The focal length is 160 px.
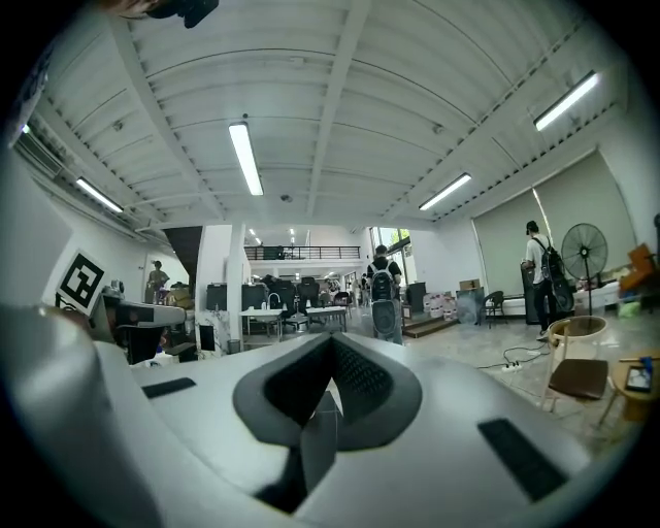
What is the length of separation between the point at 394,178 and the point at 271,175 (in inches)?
84.73

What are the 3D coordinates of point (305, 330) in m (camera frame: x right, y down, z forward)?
(-0.605, 1.644, 3.408)

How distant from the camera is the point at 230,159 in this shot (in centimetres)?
183.5

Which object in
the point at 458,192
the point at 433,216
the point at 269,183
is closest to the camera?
the point at 269,183

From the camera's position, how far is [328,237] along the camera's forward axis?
6349 millimetres

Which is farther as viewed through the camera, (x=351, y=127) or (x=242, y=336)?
(x=242, y=336)

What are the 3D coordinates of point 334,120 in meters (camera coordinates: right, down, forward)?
(0.031, -1.630, 1.468)

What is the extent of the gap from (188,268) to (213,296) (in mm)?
2373

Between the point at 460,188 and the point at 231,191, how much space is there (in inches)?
184.70

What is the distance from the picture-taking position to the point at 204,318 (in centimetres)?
220.1

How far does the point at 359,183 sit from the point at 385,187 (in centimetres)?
54.6

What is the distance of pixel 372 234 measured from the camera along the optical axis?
6.658 metres

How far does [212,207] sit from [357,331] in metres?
4.100

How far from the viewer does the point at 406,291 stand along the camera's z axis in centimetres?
455.3

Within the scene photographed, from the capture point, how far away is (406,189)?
9.310 ft

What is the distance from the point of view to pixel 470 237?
3387 millimetres

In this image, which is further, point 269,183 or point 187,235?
point 187,235

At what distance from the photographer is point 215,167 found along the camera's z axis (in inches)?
75.04

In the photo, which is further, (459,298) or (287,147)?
(459,298)

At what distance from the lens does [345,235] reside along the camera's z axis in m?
6.549

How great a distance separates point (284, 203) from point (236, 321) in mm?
2648

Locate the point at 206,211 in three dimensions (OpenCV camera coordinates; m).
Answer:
(-2.933, -1.118, 3.009)

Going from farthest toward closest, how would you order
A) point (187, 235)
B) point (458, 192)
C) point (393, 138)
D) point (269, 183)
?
point (187, 235) → point (458, 192) → point (269, 183) → point (393, 138)
